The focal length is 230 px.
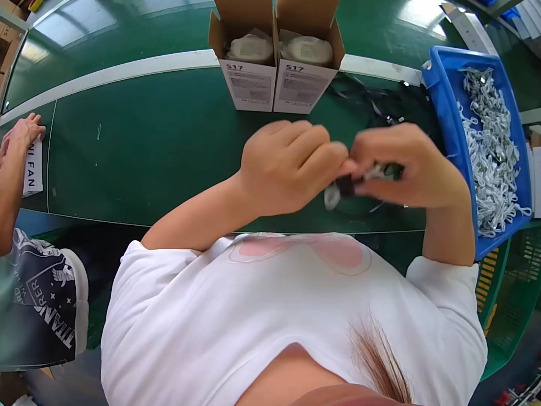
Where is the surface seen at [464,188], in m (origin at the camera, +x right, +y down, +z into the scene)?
(0.205, -0.012, 0.185)

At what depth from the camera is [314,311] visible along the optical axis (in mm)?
201

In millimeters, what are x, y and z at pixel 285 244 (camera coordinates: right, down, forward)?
(17, 48, 266)

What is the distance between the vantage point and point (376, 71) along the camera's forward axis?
35.8cm

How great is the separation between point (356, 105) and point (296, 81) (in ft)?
0.537

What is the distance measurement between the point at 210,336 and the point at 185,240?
136mm

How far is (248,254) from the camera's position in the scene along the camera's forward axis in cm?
24.9

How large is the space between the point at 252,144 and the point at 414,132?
0.147 metres

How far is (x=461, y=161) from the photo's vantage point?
31.7cm

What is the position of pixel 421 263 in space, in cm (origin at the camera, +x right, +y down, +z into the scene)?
(22.6, 9.5, 29.2)

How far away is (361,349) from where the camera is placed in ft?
0.535

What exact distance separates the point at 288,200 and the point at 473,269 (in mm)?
317

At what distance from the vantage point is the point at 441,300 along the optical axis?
0.207 m

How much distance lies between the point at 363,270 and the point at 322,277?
0.047 meters

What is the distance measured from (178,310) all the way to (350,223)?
0.312m

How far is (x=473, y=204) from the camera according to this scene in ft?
1.001

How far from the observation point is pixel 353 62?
359 millimetres

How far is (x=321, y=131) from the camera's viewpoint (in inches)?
7.15
